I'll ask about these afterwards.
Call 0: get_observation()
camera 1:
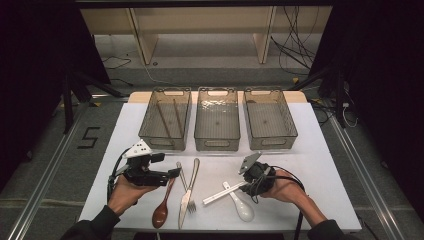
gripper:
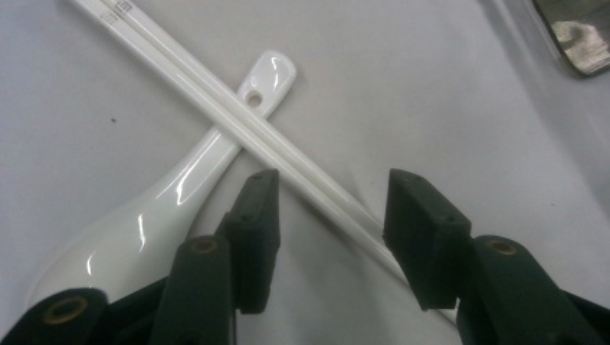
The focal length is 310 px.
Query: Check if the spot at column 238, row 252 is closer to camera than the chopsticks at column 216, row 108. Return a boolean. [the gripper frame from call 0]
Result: True
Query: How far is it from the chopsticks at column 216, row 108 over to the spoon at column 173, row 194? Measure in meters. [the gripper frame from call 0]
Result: Around 0.037 m.
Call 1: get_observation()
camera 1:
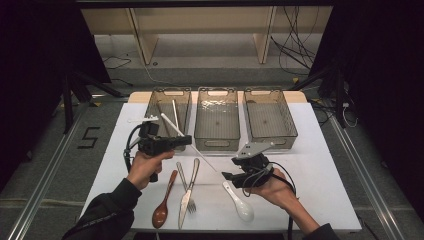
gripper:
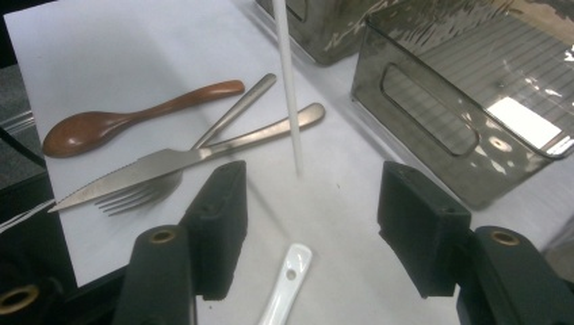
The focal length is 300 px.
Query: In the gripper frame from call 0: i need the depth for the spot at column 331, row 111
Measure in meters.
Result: Roughly 0.131 m.
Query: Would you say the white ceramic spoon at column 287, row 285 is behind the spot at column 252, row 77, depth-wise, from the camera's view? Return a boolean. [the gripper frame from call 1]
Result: False
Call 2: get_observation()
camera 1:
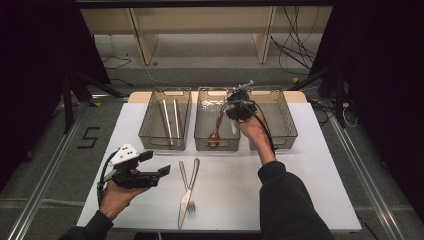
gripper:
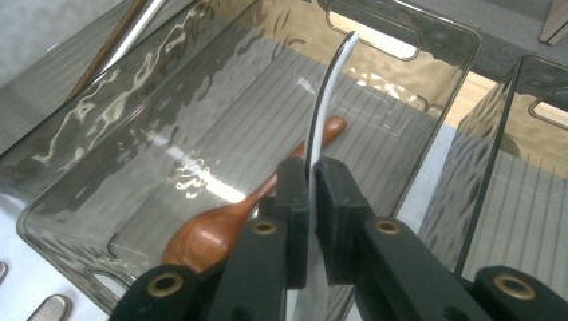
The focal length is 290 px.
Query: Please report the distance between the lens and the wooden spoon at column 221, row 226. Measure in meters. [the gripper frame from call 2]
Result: Estimated at 0.201 m.
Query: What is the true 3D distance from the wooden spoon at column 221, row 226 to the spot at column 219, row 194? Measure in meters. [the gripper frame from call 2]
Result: About 0.031 m apart.
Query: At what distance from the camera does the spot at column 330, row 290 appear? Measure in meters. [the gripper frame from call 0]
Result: Approximately 0.119 m.
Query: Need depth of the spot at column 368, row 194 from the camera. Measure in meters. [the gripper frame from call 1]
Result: About 0.228 m from the camera.
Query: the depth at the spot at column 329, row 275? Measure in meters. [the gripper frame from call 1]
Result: The depth is 0.197 m.
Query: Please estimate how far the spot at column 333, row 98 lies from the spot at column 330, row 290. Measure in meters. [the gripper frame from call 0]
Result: I'd say 0.077 m.
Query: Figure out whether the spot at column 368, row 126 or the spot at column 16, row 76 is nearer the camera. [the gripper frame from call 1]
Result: The spot at column 368, row 126 is nearer the lens.
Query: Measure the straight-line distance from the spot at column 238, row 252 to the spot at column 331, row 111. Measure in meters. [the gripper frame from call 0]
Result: Estimated: 0.080 m.
